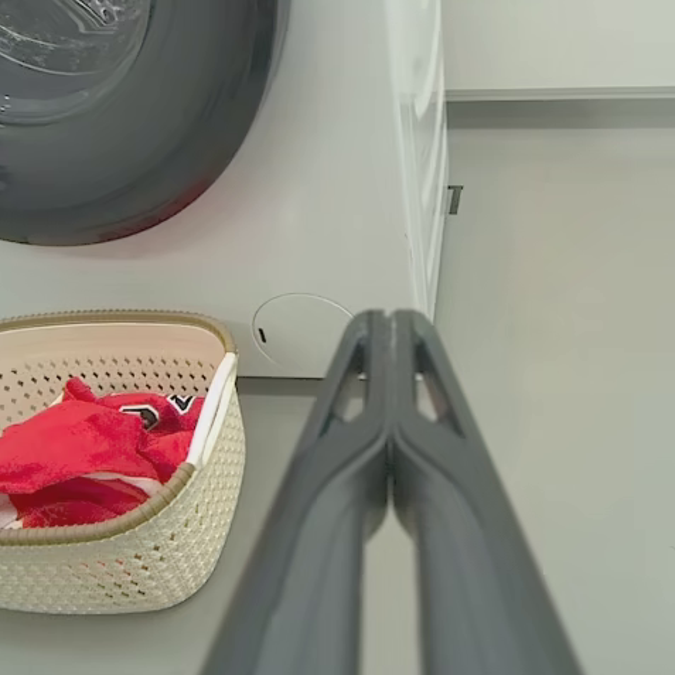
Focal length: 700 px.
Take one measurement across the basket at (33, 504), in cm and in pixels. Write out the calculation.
Real span ≈ 24.9 cm
Opposite edges: (33, 317), (33, 612)
Span in the image = 612 − 317 = 295 px
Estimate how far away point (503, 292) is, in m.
0.826
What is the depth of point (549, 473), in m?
0.609
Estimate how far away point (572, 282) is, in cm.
82.7
